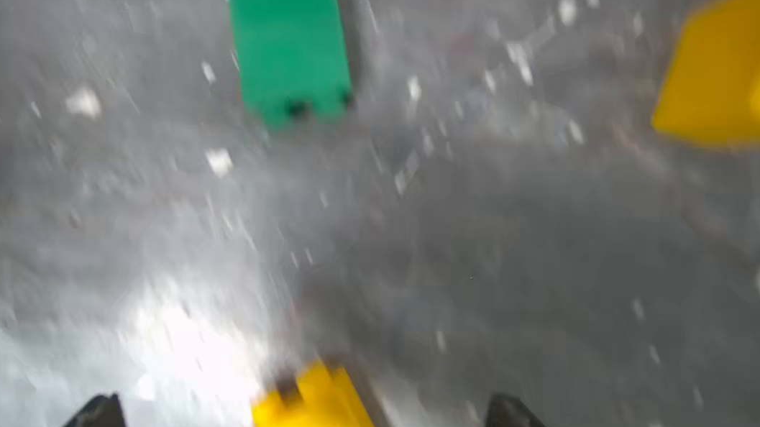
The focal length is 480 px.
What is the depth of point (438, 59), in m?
0.146
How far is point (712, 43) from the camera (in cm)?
12.0
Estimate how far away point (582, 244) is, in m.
0.137
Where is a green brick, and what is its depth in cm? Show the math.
Pixel: (285, 11)
Edge pixels: (235, 47), (342, 30)
Span in pixels = √((342 − 235)² + (47 − 30)²) = 108 px
Real span ≈ 3.1 cm
Depth = focal length × real span / span in pixels = 480 × 3.1 / 108 = 13.8 cm
